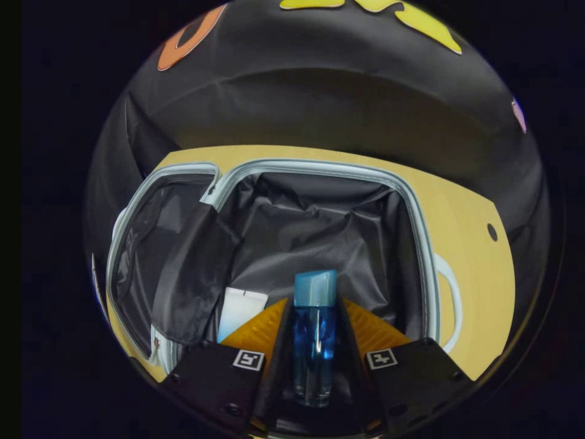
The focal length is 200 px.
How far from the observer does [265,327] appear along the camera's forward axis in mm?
102

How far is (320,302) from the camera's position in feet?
0.401

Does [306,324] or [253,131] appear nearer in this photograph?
[306,324]

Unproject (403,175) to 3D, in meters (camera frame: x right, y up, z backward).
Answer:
(0.229, 0.111, -0.365)

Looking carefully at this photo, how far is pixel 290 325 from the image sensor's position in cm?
10.9

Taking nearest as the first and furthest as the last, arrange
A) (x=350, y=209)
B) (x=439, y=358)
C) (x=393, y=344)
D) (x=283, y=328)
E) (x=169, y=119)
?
(x=439, y=358) → (x=393, y=344) → (x=283, y=328) → (x=350, y=209) → (x=169, y=119)

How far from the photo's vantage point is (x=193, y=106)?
14.48 inches

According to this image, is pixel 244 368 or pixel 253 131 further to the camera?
pixel 253 131

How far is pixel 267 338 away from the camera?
0.293 feet

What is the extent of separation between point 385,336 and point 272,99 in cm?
52.6

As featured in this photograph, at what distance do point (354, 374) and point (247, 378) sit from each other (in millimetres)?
46

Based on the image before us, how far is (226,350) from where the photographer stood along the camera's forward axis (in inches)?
2.75

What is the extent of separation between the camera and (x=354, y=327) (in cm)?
9.5

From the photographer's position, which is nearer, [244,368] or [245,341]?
[244,368]

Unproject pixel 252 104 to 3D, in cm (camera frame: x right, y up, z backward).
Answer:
(-10.4, 32.1, -41.0)

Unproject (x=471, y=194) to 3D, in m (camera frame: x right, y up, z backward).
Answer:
(0.418, 0.084, -0.329)

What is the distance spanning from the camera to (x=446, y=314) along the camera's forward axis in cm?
18.1

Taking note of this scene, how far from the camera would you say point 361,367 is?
0.191ft

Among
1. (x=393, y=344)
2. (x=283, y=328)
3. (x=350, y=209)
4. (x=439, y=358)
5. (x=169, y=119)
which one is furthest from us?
(x=169, y=119)

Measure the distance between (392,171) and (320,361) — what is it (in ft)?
1.324

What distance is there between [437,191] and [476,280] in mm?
220

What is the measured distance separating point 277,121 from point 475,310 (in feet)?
1.988

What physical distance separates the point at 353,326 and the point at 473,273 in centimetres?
28.2
